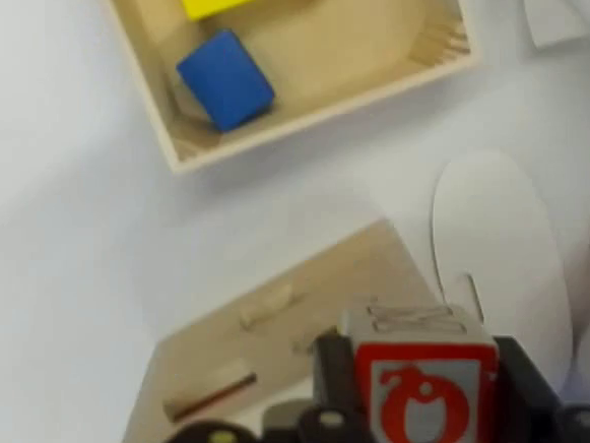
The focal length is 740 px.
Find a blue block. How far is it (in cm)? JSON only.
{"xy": [219, 73], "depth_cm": 31.4}
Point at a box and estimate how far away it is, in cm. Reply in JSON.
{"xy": [350, 38], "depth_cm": 33.4}
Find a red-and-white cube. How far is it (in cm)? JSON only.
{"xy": [422, 344], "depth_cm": 15.6}
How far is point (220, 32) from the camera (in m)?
0.31
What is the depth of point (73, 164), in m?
0.35
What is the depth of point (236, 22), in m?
0.33
